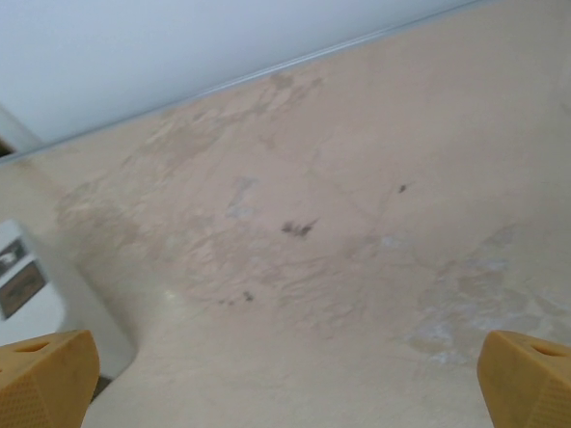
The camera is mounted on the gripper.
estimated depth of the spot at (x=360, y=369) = 26 centimeters
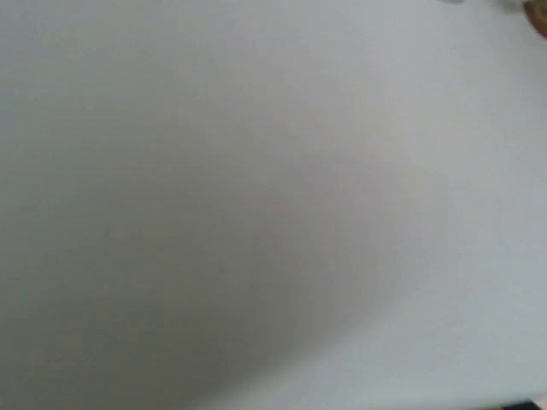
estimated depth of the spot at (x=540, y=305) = 15 centimeters
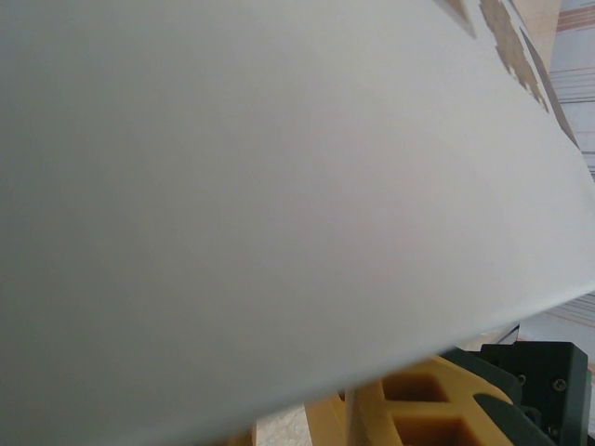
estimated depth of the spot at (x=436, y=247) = 6 centimeters
